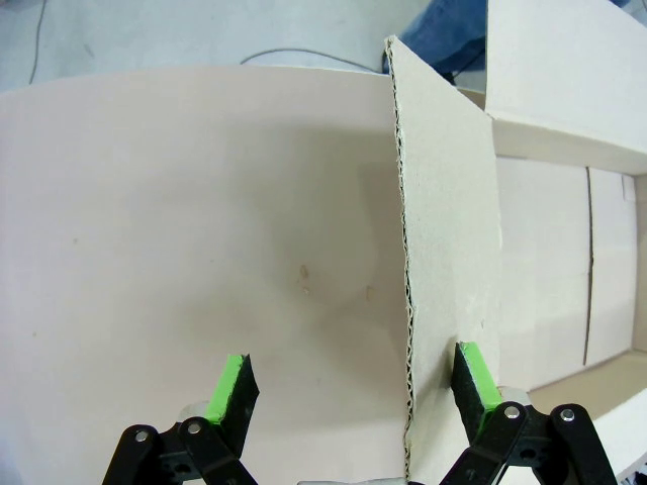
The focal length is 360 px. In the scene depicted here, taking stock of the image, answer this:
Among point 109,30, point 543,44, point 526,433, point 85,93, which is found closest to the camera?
point 526,433

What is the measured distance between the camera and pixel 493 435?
8.6cm

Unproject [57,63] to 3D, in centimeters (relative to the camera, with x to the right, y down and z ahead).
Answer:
(-101.7, -73.4, 93.8)

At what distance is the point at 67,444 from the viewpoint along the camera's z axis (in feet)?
0.82

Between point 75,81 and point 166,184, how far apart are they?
0.14m

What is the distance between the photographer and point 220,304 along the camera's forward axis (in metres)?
0.28

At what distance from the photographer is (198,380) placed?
27.7 cm

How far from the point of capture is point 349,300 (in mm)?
300

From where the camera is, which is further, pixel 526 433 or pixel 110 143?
pixel 110 143

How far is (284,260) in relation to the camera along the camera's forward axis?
0.944 feet

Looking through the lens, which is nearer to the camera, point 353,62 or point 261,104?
point 261,104

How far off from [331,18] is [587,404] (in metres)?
1.36

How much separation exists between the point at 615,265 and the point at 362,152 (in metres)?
0.36

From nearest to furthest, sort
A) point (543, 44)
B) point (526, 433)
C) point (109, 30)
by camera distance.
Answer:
point (526, 433) < point (543, 44) < point (109, 30)

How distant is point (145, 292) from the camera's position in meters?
0.27

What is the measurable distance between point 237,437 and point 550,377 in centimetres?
38.5

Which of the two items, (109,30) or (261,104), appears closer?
(261,104)

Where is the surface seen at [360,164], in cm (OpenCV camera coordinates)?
(2.5, -8.1, 29.7)

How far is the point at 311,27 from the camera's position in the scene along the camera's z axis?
1.13 metres

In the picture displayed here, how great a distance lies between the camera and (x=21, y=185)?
0.23 metres

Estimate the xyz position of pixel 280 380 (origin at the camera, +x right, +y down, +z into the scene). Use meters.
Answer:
(-0.042, 0.100, 0.292)

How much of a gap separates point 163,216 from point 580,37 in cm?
36.2

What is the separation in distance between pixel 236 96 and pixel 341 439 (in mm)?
311
